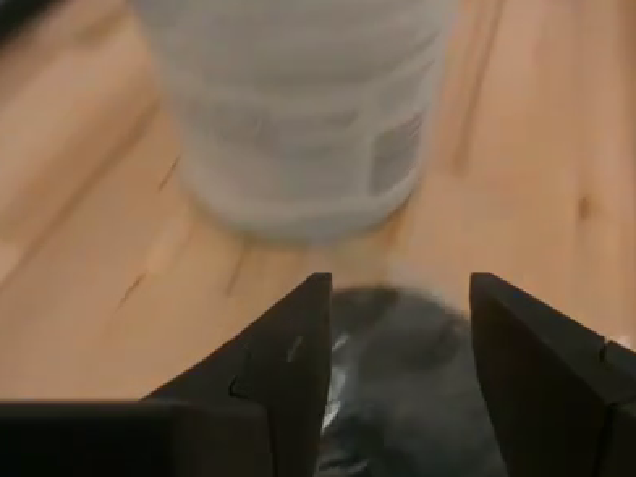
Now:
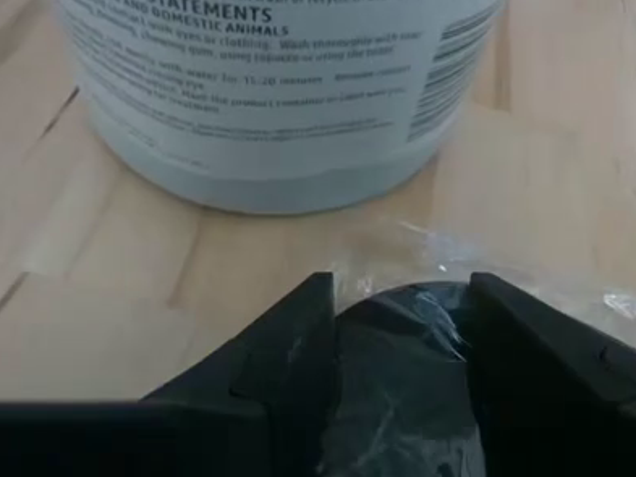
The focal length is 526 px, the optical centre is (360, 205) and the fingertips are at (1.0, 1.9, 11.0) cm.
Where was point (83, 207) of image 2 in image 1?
[177, 235]
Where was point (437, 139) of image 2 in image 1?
[395, 195]
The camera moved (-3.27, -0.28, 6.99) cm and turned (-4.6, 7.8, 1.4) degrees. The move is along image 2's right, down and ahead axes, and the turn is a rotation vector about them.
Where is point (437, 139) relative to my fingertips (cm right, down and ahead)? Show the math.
Same point in image 1: (395, 195)
Lens distortion: small
Without the rotation = (395, 195) rotated by (4.6, -7.8, -1.4) degrees = (322, 153)
Shift in x = 322 - 437 = -115 px
Pixels from centre = 322 - 360 = -38 px
Depth = (focal length · move right - pixels from centre · move ahead) / shift = (526 · (-3.27) - (-38) · 6.99) / (-115) = (-1720.02 - (-265.62)) / (-115) = -1454.4 / (-115) = 12.6 cm
Right of the camera = (x - centre x) · depth / focal length = (437 - 360) · 12.6 / 526 = 1.8 cm
Down from the camera = (y - centre y) · depth / focal length = (139 - 205) · 12.6 / 526 = -1.6 cm
From the fingertips = (right, down, depth) - fingertips = (1.8, -1.6, 12.6) - (1.0, 1.9, 11.0) = (0.8, -3.5, 1.6) cm
Between the fingers? no
